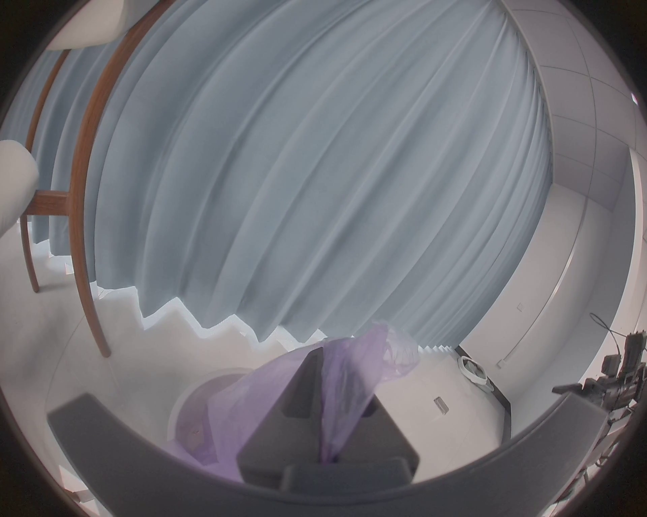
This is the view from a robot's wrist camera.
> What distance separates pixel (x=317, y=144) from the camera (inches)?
Approx. 15 in.
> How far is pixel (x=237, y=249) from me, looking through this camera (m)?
Approx. 0.39 m.
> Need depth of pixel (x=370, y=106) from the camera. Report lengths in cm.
Approx. 37 cm.
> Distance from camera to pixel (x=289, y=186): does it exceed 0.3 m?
Yes.
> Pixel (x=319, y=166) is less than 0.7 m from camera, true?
Yes.
